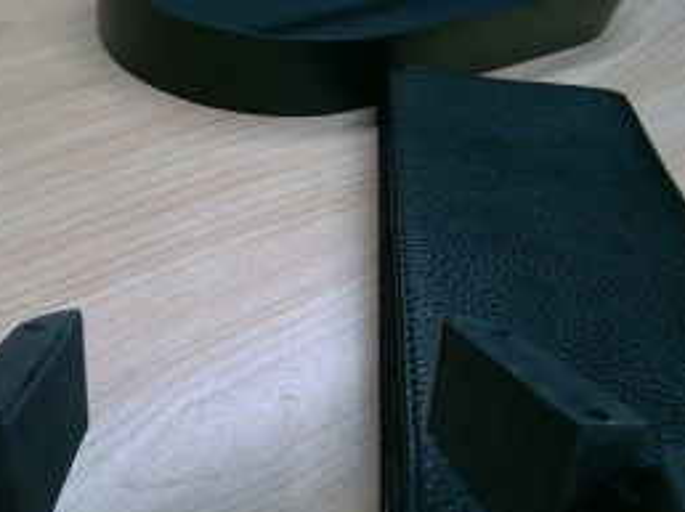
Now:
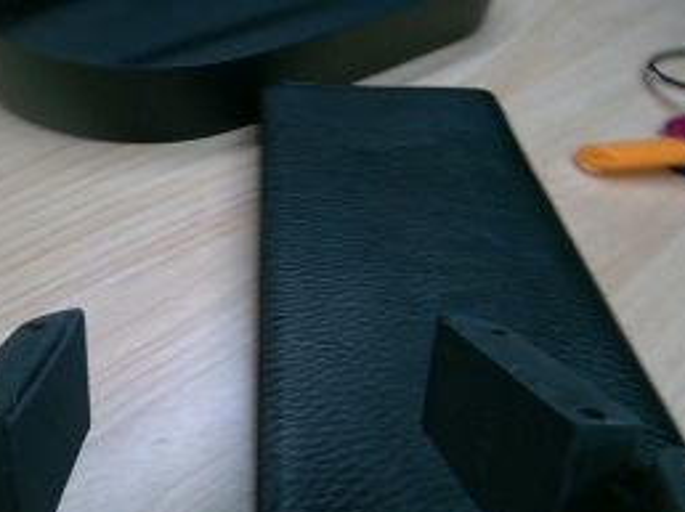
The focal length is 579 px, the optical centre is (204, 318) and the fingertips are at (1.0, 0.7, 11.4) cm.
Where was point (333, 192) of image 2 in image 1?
[463, 177]
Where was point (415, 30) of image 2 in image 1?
[545, 27]
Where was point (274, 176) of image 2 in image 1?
[404, 156]
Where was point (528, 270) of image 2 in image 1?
[669, 271]
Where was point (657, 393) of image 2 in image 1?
out of view
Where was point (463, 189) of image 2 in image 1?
[598, 187]
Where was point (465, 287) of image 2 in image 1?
[603, 281]
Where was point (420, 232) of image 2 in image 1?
[554, 224]
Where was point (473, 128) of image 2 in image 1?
[606, 128]
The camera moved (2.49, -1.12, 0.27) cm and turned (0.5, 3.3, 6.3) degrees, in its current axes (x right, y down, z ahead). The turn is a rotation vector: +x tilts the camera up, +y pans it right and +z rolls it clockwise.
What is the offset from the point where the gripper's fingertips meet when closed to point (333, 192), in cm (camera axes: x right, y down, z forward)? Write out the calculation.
Match in image 1: (463, 177)
Lens distortion: small
Without the rotation = (463, 177) rotated by (-0.5, -3.3, -6.3) degrees = (407, 160)
Shift in x = 407 - 333 = 74 px
Pixels from centre = 407 - 204 = 203 px
Depth = (focal length * move right - pixels from centre * move ahead) / shift = (579 * 2.49 - 203 * 0.27) / 74 = (1441.71 - 54.81) / 74 = 1386.9 / 74 = 18.7 cm
Right of the camera = (x - centre x) * depth / focal length = (333 - 204) * 18.7 / 579 = 4.2 cm
Down from the camera = (y - centre y) * depth / focal length = (192 - 318) * 18.7 / 579 = -4.1 cm
Offset = (right, down, depth) - fingertips = (4.2, -4.1, 18.7) - (1.0, 0.7, 11.4) = (3.2, -4.8, 7.3) cm
Would closing now pinch that exact spot? no
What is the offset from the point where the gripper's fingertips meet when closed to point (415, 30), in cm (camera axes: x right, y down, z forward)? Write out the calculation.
Match in image 1: (545, 27)
Lens distortion: small
Without the rotation = (545, 27) rotated by (-0.5, -3.3, -6.3) degrees = (468, 9)
Shift in x = 468 - 415 = 53 px
Pixels from centre = 468 - 204 = 264 px
Depth = (focal length * move right - pixels from centre * move ahead) / shift = (579 * 2.49 - 264 * 0.27) / 53 = (1441.71 - 71.28) / 53 = 1370.43 / 53 = 25.9 cm
Right of the camera ~ 9.5 cm
Down from the camera ~ -13.1 cm
Offset = (right, down, depth) - fingertips = (9.5, -13.1, 25.9) - (1.0, 0.7, 11.4) = (8.5, -13.8, 14.5) cm
Would closing now pinch that exact spot? no
